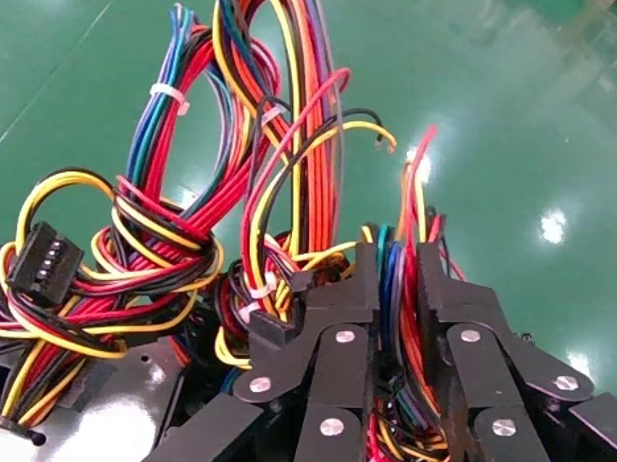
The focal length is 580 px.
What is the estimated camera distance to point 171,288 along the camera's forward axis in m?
0.201

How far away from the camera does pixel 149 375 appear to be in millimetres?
221

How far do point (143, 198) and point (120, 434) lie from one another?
0.271 feet

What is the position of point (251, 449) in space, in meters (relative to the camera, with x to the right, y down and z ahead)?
(-0.009, 0.035, 0.092)

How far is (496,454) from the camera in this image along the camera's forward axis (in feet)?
0.256

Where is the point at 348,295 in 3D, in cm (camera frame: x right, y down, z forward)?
(0.9, 1.4, 12.9)

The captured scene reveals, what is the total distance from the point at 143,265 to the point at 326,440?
0.135 m

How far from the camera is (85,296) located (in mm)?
198

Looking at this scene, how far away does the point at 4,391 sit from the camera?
194mm

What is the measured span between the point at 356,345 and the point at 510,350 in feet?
0.097

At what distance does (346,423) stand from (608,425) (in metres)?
0.041

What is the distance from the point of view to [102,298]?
0.653ft

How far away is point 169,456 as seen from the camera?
8.4 centimetres

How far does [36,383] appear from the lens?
191 millimetres

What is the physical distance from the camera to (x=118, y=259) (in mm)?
206

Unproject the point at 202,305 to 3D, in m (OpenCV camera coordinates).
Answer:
(-0.042, 0.030, 0.237)
